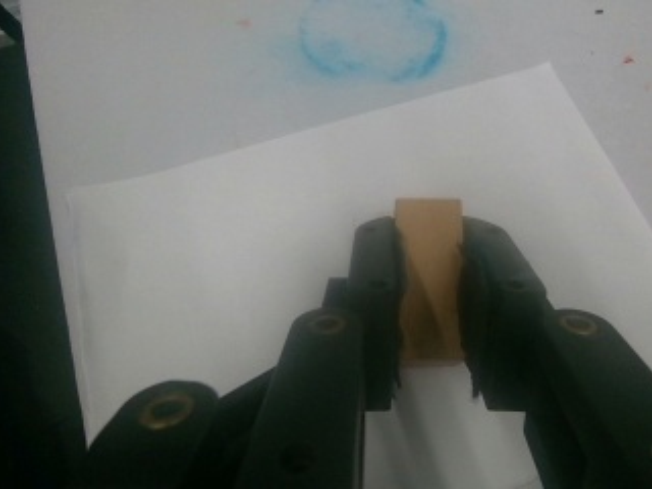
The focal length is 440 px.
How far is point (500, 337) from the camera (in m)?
0.078
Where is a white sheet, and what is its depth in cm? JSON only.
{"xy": [214, 239], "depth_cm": 11.9}
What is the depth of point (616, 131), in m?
0.136
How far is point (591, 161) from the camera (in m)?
0.132
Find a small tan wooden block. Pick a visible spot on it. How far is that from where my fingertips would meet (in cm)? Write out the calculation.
Where the fingertips would meet: at (425, 278), depth ≈ 11.2 cm
Small tan wooden block: at (428, 219), depth ≈ 10.1 cm
Forward = object depth - fingertip depth = 10.1 - 11.2 = -1.1 cm
Right of the fingertips ≈ 0.0 cm
Down from the fingertips ≈ -1.4 cm
Straight-line distance = sqrt(forward^2 + right^2 + down^2) = sqrt((-1.1)^2 + 0.0^2 + (-1.4)^2) = 1.8 cm
